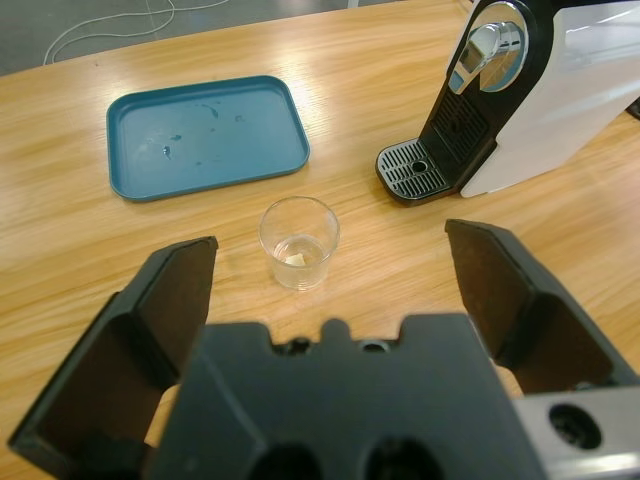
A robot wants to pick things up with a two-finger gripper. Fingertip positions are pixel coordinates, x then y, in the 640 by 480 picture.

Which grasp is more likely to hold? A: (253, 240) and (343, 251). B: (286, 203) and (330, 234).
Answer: A

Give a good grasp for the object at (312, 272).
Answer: [[252, 240], [345, 242]]

